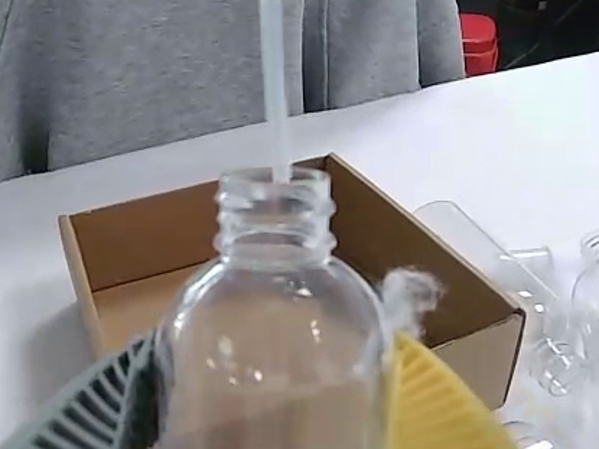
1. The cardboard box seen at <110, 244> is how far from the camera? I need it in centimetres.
34.4
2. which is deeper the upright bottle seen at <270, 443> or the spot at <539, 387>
spot at <539, 387>
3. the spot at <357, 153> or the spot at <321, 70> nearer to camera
spot at <357, 153>
